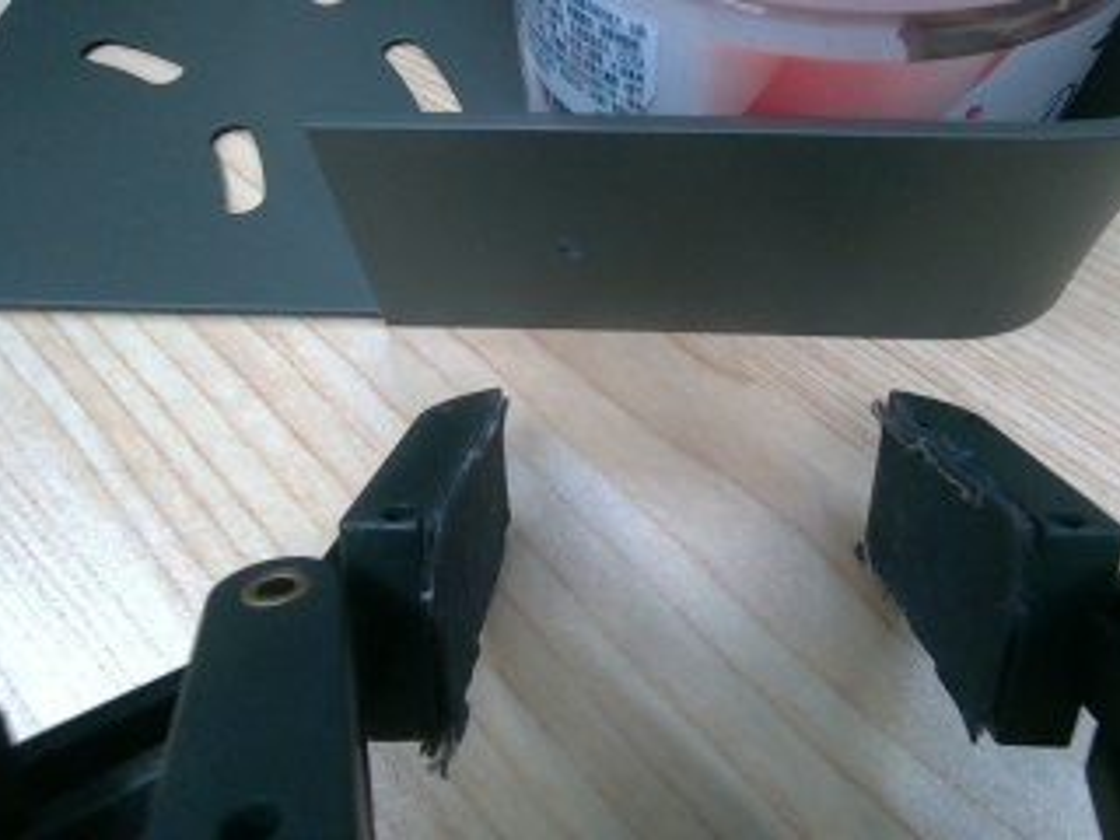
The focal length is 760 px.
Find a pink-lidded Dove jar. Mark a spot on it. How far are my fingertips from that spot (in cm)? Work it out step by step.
Where the fingertips would meet: at (674, 464), depth: about 11.2 cm
Pink-lidded Dove jar: at (834, 61), depth: about 8.7 cm
Ahead = object depth - fingertip depth = 8.7 - 11.2 = -2.5 cm
Right of the fingertips: about 1.7 cm
Down from the fingertips: about -4.8 cm
Distance = sqrt(ahead^2 + right^2 + down^2) = sqrt((-2.5)^2 + 1.7^2 + (-4.8)^2) = 5.7 cm
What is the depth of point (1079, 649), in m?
0.065
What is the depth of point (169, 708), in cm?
6.3
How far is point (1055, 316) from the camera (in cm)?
12.8
